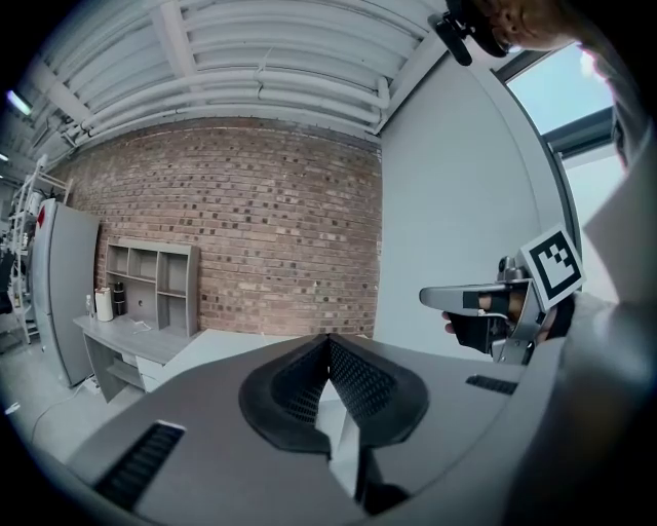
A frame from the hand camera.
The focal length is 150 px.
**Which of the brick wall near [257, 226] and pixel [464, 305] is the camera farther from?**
the brick wall near [257, 226]

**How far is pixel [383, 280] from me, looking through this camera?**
~120.4 cm

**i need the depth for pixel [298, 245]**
~107.5 cm

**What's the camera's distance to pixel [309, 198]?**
~110.5 cm

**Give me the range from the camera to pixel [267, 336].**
~98.6 cm

